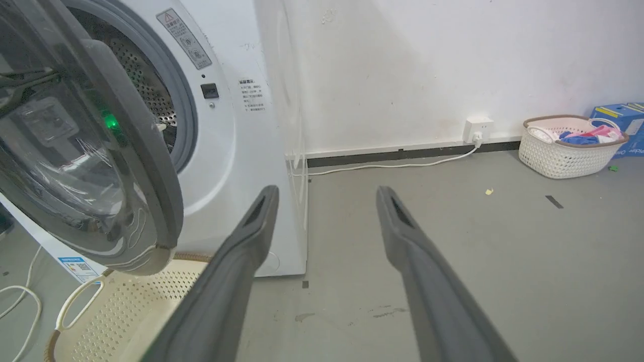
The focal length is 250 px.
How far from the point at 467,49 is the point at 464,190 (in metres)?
0.480

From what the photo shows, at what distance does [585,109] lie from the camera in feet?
3.028

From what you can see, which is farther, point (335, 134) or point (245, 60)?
point (335, 134)

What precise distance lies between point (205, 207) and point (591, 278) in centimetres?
89.0

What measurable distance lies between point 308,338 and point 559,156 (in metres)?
0.968

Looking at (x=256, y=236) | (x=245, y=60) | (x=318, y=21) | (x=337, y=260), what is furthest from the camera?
(x=318, y=21)

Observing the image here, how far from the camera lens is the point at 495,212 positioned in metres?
0.750

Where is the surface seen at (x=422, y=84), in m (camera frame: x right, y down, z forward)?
(0.361, -0.341, 0.867)

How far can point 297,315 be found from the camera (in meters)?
0.559

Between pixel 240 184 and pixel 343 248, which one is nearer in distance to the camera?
pixel 240 184

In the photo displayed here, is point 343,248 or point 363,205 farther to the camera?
point 363,205

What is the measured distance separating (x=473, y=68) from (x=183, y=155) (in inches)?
37.31

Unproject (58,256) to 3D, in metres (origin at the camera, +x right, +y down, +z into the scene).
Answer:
(-0.627, 0.182, 0.555)

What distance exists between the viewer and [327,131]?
0.965m

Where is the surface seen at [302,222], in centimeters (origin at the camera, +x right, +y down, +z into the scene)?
(-4.5, 10.6, 61.5)

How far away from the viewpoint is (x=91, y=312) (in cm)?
46.6

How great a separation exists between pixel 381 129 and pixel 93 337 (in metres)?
0.987

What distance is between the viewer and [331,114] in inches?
36.46

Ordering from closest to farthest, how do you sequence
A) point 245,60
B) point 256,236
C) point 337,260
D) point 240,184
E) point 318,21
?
point 256,236, point 245,60, point 240,184, point 337,260, point 318,21

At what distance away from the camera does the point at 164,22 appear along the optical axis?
317 mm

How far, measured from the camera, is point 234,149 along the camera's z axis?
0.411m

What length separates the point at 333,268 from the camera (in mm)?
651

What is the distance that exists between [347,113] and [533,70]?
2.232 feet
